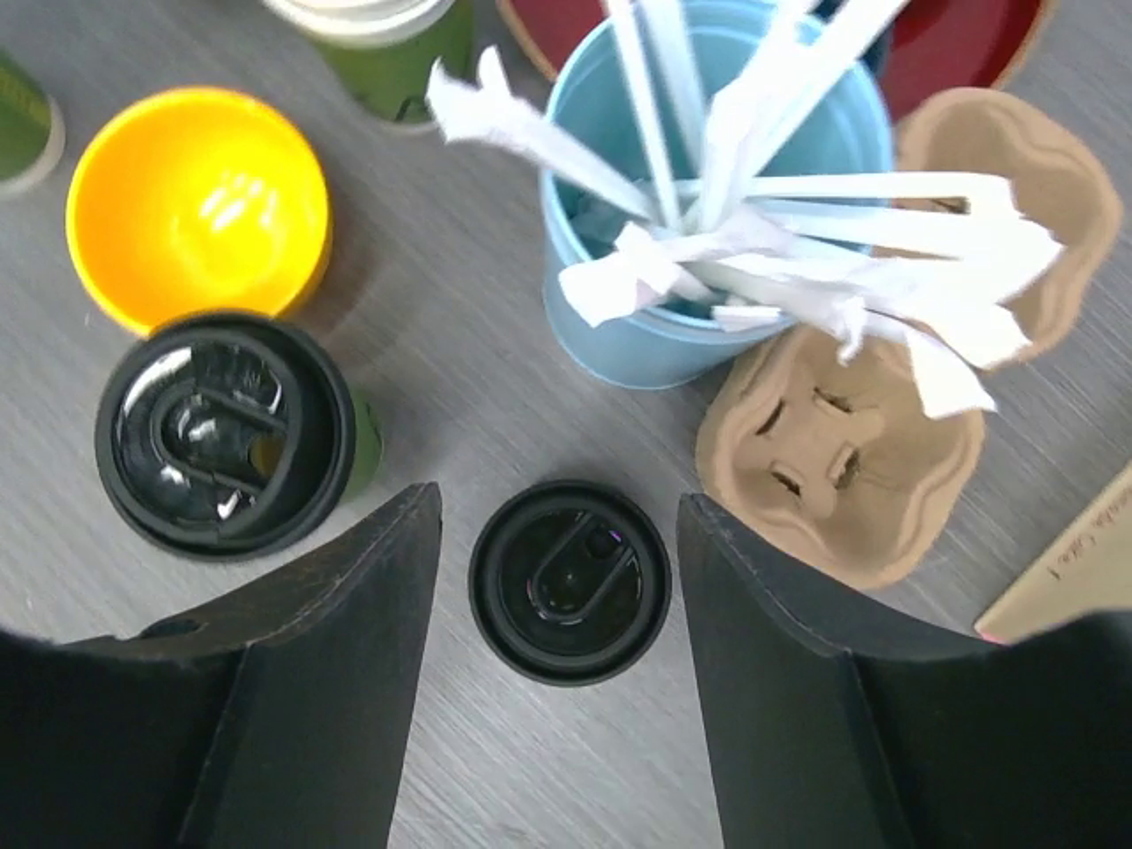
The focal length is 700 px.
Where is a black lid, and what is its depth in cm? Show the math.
Pixel: (568, 579)
Edges: (569, 481), (569, 685)
Apparent size = 685 - 481 = 204 px
True size ≈ 8.8 cm
Depth = focal length × true size / apparent size = 700 × 8.8 / 204 = 30.2 cm
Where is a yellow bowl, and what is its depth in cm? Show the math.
Pixel: (198, 202)
Edges: (65, 224), (326, 188)
Apparent size = √((326 - 65)² + (224 - 188)²) = 263 px
True size ≈ 11.2 cm
Depth = focal length × true size / apparent size = 700 × 11.2 / 263 = 29.8 cm
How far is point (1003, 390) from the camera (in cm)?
36.1
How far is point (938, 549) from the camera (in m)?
0.356
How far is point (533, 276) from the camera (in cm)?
35.6
